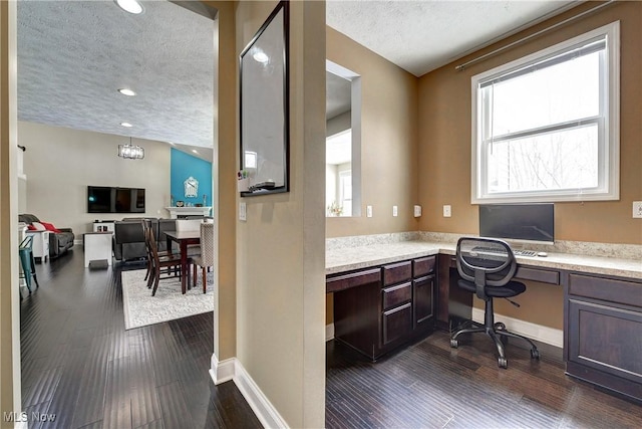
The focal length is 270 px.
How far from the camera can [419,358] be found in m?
2.11

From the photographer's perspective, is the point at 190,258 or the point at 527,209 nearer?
the point at 527,209

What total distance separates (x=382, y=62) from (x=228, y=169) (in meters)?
2.14

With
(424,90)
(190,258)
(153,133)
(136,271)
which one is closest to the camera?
(424,90)

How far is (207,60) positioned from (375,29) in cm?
191

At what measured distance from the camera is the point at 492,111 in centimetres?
274

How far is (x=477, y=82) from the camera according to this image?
109 inches

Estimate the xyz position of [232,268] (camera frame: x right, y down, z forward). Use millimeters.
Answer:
(-615, 375, 1839)

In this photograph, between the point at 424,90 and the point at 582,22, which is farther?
the point at 424,90

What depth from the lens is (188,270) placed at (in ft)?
12.9

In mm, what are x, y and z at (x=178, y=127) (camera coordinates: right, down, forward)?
(-2900, -1771, 5387)

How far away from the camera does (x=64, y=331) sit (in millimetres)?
2473

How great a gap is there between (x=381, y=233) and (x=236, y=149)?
175cm

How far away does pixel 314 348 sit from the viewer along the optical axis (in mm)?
1216

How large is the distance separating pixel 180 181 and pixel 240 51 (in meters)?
9.08

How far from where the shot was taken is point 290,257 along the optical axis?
1254 millimetres

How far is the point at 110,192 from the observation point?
27.6 feet

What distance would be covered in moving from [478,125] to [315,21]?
7.51ft

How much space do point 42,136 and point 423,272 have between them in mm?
10683

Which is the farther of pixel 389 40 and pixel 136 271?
pixel 136 271

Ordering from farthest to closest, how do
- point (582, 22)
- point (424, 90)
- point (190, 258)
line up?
point (190, 258)
point (424, 90)
point (582, 22)

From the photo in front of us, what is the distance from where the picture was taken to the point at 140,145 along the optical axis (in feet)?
29.0

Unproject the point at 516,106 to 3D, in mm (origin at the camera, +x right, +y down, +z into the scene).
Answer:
(1913, -1053, 2604)
